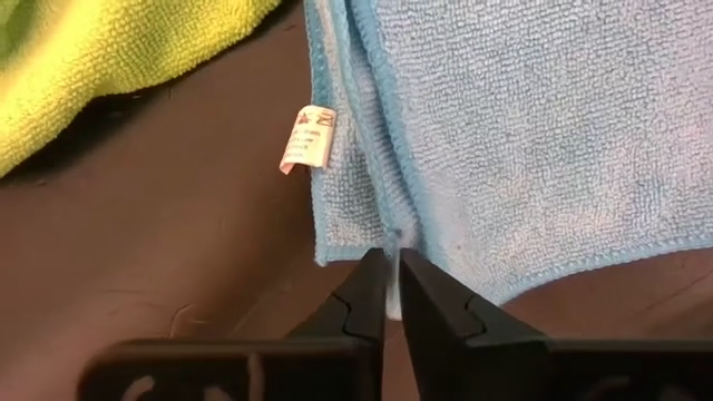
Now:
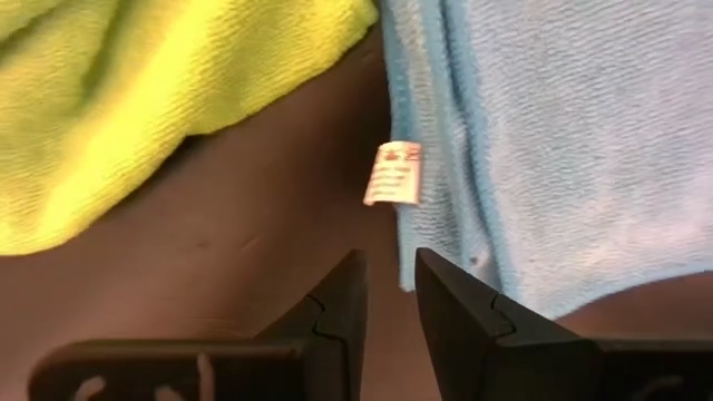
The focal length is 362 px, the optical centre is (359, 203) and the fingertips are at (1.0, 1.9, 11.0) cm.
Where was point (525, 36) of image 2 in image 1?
[434, 5]
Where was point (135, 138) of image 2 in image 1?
[44, 83]
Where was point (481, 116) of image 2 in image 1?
[389, 73]
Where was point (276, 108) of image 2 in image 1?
[201, 75]
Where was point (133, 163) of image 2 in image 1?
[41, 108]
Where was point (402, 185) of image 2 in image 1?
[310, 148]
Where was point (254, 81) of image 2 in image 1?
[174, 43]
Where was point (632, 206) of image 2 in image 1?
[545, 188]
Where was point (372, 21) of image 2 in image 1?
out of view
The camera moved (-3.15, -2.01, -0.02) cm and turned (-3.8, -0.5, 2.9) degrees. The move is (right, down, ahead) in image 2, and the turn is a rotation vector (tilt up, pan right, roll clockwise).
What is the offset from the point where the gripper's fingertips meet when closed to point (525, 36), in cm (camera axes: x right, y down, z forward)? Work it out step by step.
Match in image 1: (434, 5)
Lens distortion: small
With the camera's turn undone = (434, 5) rotated by (3.8, 0.5, -2.9) degrees = (429, -32)
Shift in x = 429 - 525 = -96 px
Pixels from centre = 429 - 359 = 70 px
Depth = (focal length * move right - pixels from centre * move ahead) / shift = (362 * (-3.15) - 70 * (-0.02)) / (-96) = (-1140.3 - (-1.4)) / (-96) = -1138.9 / (-96) = 11.9 cm
Right of the camera = (x - centre x) * depth / focal length = (525 - 359) * 11.9 / 362 = 5.5 cm
Down from the camera = (y - centre y) * depth / focal length = (36 - 203) * 11.9 / 362 = -5.5 cm
Offset = (right, down, depth) - fingertips = (5.5, -5.5, 11.9) - (1.0, 1.9, 11.0) = (4.5, -7.4, 0.9) cm
Is that point where the fingertips would close? no
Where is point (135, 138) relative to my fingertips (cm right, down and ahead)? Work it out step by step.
Match in image 1: (44, 83)
Lens distortion: small
With the camera's turn undone = (44, 83) rotated by (3.8, 0.5, -2.9) degrees = (36, 73)
Shift in x = 36 - 135 = -99 px
Pixels from centre = 36 - 359 = -323 px
Depth = (focal length * move right - pixels from centre * move ahead) / shift = (362 * (-3.15) - (-323) * (-0.02)) / (-99) = (-1140.3 - 6.46) / (-99) = -1146.76 / (-99) = 11.6 cm
Right of the camera = (x - centre x) * depth / focal length = (135 - 359) * 11.6 / 362 = -7.2 cm
Down from the camera = (y - centre y) * depth / focal length = (138 - 203) * 11.6 / 362 = -2.1 cm
Offset = (right, down, depth) - fingertips = (-7.2, -2.1, 11.6) - (1.0, 1.9, 11.0) = (-8.2, -4.0, 0.6) cm
Is that point where the fingertips would close? no
